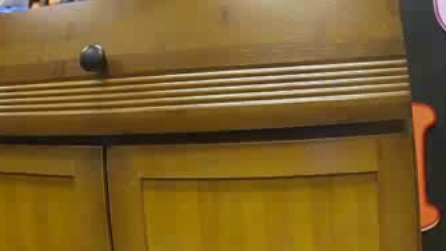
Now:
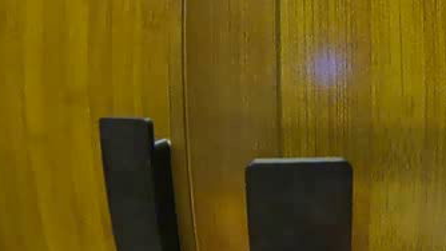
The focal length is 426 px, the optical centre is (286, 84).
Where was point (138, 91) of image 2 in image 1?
out of view
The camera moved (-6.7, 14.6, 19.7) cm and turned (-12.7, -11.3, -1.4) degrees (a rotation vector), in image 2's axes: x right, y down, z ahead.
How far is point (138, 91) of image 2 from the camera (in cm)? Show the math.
Same point in image 1: out of view, so can't triangulate
Estimated depth: about 23.3 cm
